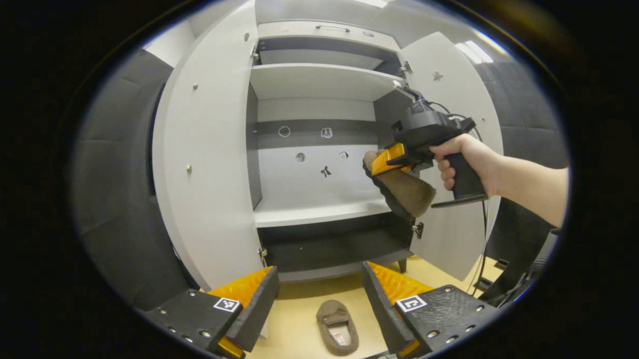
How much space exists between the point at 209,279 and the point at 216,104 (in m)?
0.24

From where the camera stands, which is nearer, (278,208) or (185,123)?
(185,123)

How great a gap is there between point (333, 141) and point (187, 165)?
55.0cm

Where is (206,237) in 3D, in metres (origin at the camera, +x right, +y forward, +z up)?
(-0.121, 0.138, -0.069)

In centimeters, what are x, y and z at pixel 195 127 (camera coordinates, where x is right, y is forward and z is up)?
(-12.7, 12.9, 6.2)

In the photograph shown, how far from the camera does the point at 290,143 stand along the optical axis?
595 mm

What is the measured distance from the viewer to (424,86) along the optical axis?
0.35m

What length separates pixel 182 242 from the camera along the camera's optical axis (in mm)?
95

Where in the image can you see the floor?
(299, 327)

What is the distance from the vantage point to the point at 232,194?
0.793ft

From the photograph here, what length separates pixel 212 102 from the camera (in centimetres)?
15.9

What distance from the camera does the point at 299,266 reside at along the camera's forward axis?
45.5cm

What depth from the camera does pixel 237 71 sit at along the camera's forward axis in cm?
22.8

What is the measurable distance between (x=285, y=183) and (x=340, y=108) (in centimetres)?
40.1

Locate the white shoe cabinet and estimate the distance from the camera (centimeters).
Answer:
(320,83), 47.3 centimeters

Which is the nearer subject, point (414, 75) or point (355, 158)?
point (414, 75)

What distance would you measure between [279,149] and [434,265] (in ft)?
2.27

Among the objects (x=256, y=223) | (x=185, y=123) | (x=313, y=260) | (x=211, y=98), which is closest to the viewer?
(x=185, y=123)

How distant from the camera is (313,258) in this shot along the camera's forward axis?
492 mm
